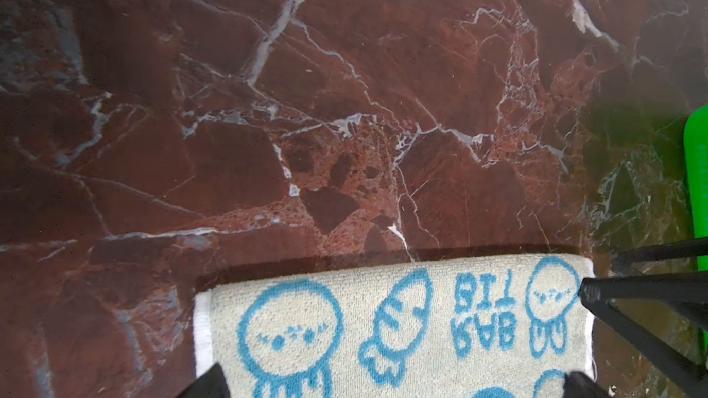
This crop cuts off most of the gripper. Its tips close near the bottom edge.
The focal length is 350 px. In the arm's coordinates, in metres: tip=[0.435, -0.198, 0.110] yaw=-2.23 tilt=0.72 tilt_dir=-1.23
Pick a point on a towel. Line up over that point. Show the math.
Towel: pixel (395, 371)
Where the gripper would land: (311, 324)
Error right in the picture: about 0.050 m
Error up in the picture: about -0.029 m
Picture right, in the arm's axes = (cos(yaw), sin(yaw)) = (cos(-2.23), sin(-2.23)) = (-0.612, -0.790)
Picture up, in the arm's axes = (-sin(yaw), cos(yaw)) = (0.790, -0.612)
Move = error right * picture right + error up * picture up = 0.050 * (-0.612, -0.790) + (-0.029) * (0.790, -0.612) = (-0.054, -0.022) m
Target = tip + move = (0.435, -0.198) + (-0.054, -0.022) = (0.381, -0.220) m
Distance to move = sqrt((-0.054)^2 + (-0.022)^2) = 0.058 m
Lined up before moving (within 0.02 m)? 0.058 >= 0.02, so no
